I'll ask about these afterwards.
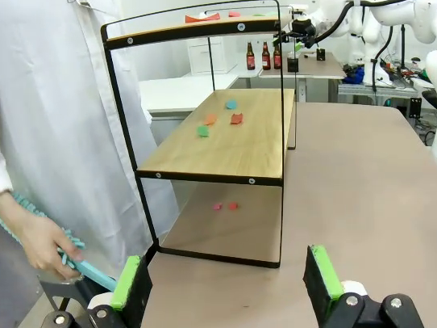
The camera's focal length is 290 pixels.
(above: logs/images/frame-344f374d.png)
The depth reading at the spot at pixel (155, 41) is 30 centimeters.
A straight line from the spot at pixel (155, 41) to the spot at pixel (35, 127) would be 30 centimeters long.
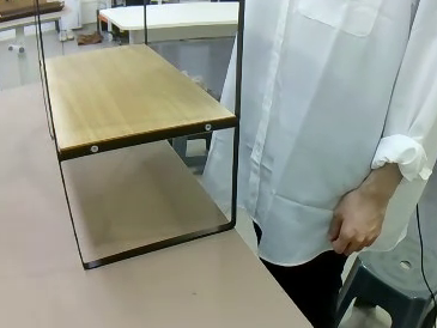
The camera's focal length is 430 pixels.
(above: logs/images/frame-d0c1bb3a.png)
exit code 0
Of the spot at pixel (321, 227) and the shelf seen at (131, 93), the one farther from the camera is the spot at pixel (321, 227).
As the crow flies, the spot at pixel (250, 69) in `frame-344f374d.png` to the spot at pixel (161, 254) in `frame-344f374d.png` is 196 centimeters.
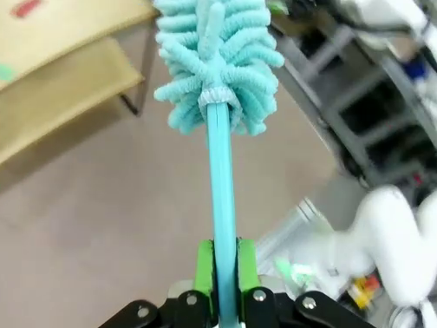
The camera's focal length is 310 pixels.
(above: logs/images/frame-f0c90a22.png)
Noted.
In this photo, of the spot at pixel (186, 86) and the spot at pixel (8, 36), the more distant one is the spot at pixel (8, 36).
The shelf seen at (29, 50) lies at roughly 31 centimeters from the camera.
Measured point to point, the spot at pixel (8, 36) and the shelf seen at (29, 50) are 4 centimeters apart.
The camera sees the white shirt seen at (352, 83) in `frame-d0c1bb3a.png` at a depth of 61 centimeters.
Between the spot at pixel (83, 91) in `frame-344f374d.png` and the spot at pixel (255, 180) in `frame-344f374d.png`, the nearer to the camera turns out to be the spot at pixel (255, 180) in `frame-344f374d.png`.
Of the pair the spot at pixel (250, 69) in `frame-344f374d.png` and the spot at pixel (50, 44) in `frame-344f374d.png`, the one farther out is the spot at pixel (250, 69) in `frame-344f374d.png`.
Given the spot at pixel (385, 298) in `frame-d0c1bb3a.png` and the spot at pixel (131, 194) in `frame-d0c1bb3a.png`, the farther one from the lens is the spot at pixel (385, 298) in `frame-d0c1bb3a.png`.
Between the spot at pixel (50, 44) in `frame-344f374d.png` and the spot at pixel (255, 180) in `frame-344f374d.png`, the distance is 42 centimeters.
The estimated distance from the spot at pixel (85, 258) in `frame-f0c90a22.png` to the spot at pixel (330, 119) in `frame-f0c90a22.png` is 191 centimeters.
